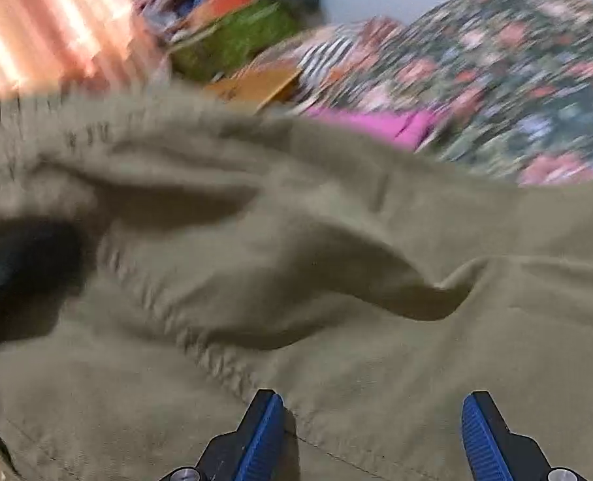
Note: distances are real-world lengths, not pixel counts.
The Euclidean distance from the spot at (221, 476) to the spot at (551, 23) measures 69 centimeters.
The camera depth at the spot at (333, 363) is 13 centimeters.
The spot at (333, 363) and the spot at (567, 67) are 52 centimeters apart.
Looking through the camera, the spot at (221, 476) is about 7 centimeters away.
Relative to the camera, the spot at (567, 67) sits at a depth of 41 centimeters.
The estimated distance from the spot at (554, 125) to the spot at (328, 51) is 82 centimeters.
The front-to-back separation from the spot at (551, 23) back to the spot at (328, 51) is 52 centimeters.
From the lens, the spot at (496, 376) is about 11 centimeters away.
